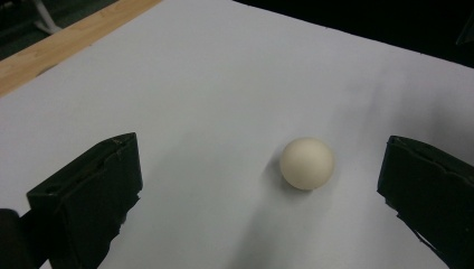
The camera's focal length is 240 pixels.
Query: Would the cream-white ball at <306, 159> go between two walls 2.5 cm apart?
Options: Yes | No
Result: No
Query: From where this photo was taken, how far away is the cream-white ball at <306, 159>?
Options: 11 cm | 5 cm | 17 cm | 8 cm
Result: 17 cm
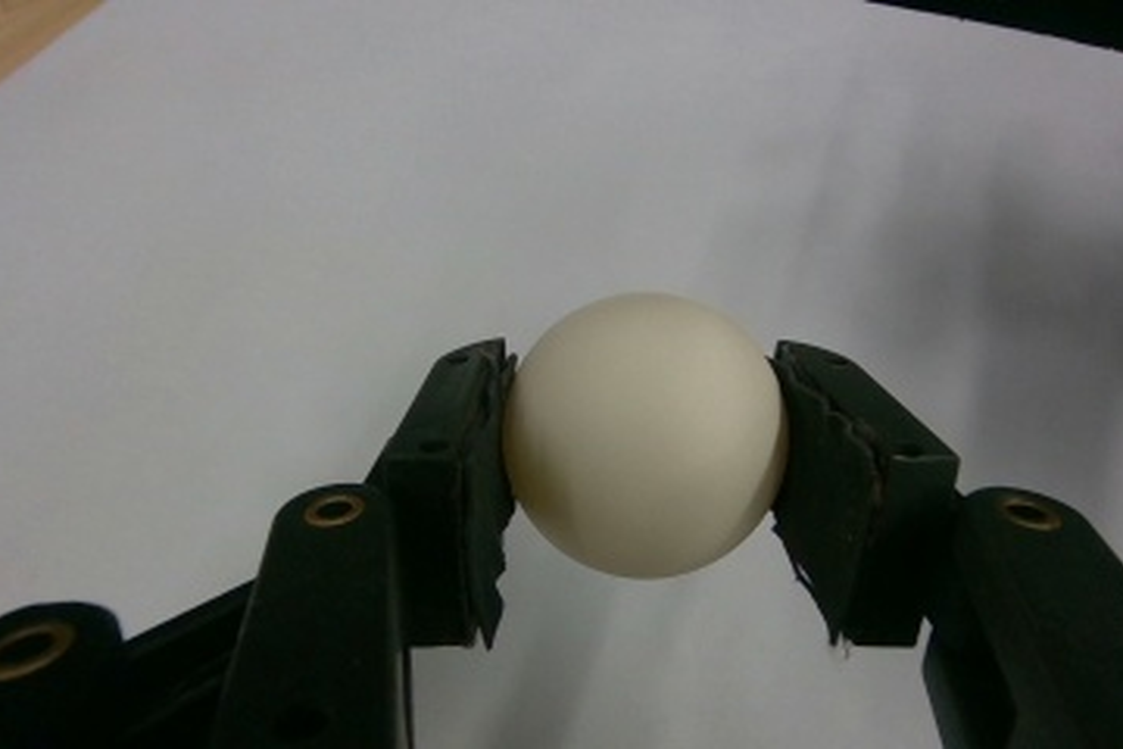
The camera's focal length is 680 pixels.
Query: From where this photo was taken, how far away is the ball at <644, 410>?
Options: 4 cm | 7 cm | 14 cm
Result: 7 cm
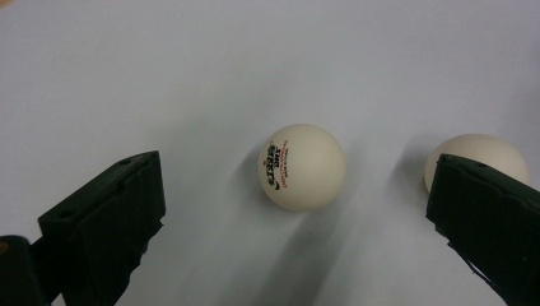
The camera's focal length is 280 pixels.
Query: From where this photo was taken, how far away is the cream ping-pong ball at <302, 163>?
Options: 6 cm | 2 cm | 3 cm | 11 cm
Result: 11 cm
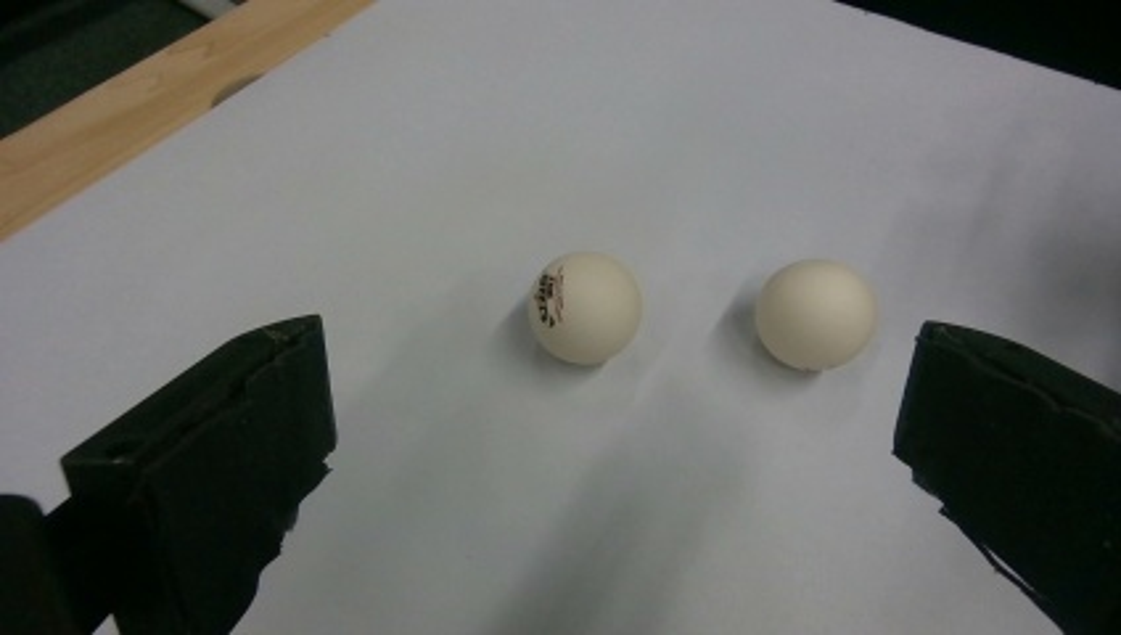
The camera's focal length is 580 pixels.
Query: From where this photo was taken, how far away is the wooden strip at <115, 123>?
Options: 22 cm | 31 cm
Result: 31 cm
